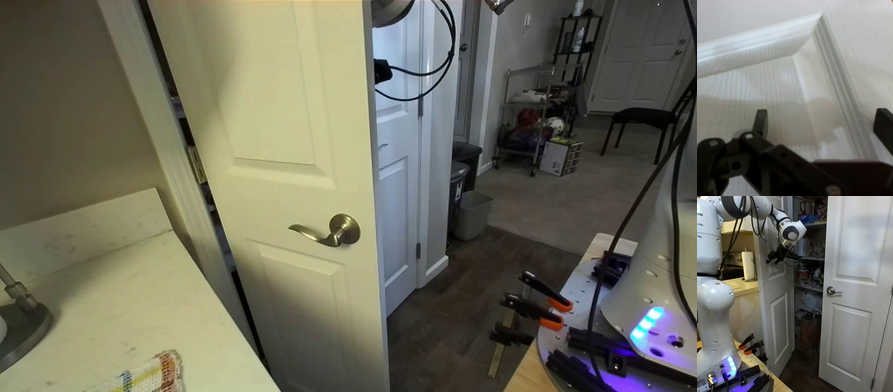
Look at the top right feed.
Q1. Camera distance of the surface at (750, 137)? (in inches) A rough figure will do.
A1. Approx. 4 in.

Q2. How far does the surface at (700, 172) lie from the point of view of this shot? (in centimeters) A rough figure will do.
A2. Approx. 8 cm.

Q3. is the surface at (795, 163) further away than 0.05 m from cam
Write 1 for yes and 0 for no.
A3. 1

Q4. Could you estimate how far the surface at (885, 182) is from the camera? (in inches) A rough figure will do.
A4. Approx. 3 in.

